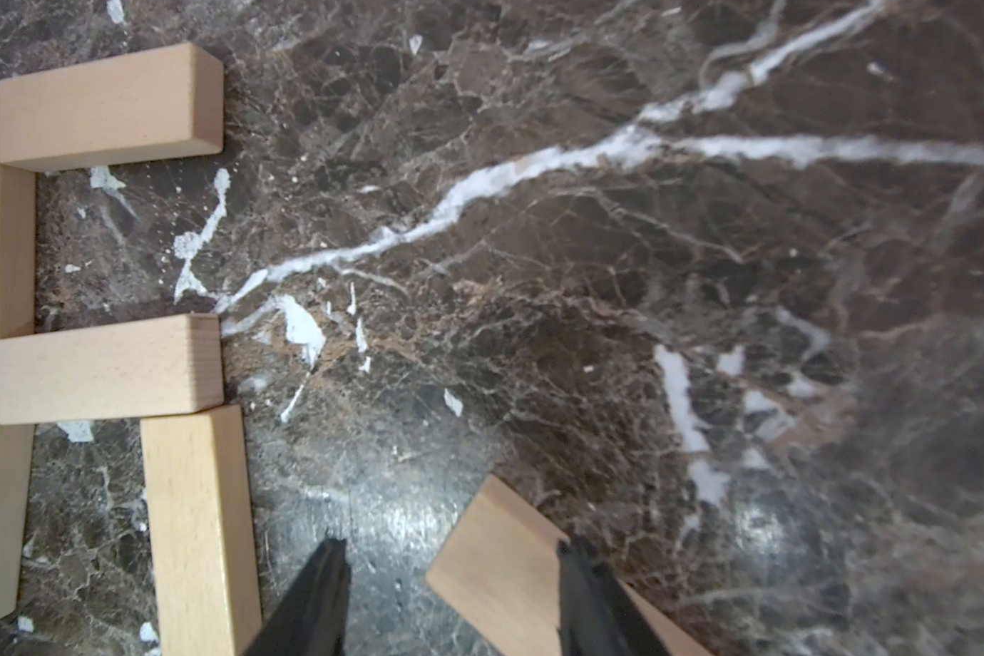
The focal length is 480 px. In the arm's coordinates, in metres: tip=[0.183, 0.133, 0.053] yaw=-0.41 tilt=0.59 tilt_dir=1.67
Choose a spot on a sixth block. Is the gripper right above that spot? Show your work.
Sixth block: at (511, 575)
Going straight down, the gripper lands at: (488, 509)
Gap right in the image: about 0.007 m
Gap up in the image: about -0.016 m
Image right, in the arm's axes = (cos(yaw), sin(yaw)) = (cos(-0.41), sin(-0.41)) = (0.917, -0.399)
Image up, in the arm's axes = (-sin(yaw), cos(yaw)) = (0.399, 0.917)
Move = gap right * image right + gap up * image up = 0.007 * (0.917, -0.399) + (-0.016) * (0.399, 0.917) = (0.000, -0.017) m
Goal = tip + move = (0.183, 0.133) + (0.000, -0.017) = (0.183, 0.116) m
Length of the move = sqrt(0.000^2 + (-0.017)^2) = 0.017 m
Lined up (within 0.02 m)? 0.017 < 0.02, so yes
